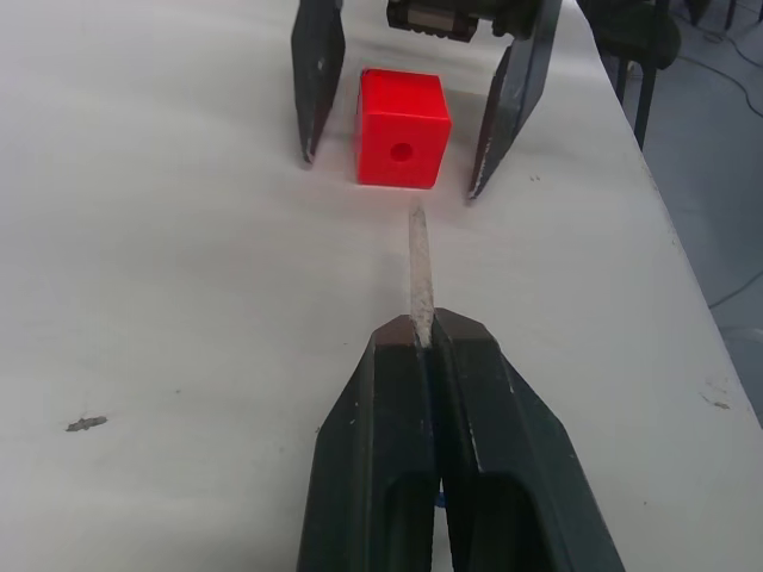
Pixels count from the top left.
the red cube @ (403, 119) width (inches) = 1
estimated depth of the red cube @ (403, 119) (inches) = 6
